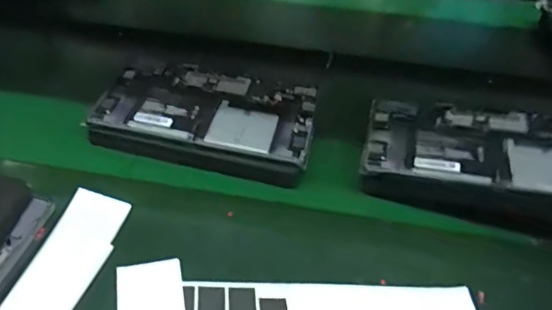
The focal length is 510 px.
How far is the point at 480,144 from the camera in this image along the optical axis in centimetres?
59.0

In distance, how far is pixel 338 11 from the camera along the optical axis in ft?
3.956

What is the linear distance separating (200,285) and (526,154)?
36.7 centimetres

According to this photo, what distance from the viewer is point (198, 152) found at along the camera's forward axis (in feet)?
1.855

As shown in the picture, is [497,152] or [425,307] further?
[497,152]

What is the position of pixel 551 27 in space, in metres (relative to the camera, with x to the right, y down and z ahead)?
(0.418, -0.193, 0.871)

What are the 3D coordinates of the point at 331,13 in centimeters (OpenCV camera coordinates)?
(11.9, -31.8, 121.1)

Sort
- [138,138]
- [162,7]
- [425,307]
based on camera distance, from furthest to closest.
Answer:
[162,7], [138,138], [425,307]

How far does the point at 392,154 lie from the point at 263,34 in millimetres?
728

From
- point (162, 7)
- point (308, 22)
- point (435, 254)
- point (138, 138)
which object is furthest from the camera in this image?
point (308, 22)

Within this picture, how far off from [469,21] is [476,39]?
0.040 m

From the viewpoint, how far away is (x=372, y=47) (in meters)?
1.221

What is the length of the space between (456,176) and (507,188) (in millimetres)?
45

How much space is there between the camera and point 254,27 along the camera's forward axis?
3.992 ft

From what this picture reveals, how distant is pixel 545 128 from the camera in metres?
0.617

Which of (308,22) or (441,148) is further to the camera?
(308,22)

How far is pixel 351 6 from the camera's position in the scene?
119.1 centimetres

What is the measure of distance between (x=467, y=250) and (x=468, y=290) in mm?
50

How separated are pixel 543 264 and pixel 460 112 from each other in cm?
20.0

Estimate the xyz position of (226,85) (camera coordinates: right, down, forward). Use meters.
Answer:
(-0.065, -0.088, 0.659)

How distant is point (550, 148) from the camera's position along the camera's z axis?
57.8cm

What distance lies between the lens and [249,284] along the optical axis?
0.454 metres

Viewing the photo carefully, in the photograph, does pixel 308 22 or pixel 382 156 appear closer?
pixel 382 156
